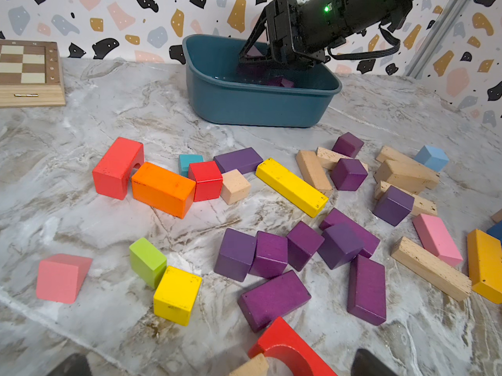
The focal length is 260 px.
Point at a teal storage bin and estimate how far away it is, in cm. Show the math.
Position in the image: (229, 98)
Opposite edges: (186, 76), (339, 91)
Size in the image = sqrt((339 - 186)^2 + (91 - 76)^2) = 154 px
Physical size: about 22.1 cm
Depth = focal length * physical size / size in the image = 260 * 22.1 / 154 = 37.3 cm
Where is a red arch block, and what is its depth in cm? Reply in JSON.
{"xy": [281, 344], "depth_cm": 18.3}
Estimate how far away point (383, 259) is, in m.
0.287
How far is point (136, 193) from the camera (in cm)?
26.1
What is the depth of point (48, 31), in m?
0.441
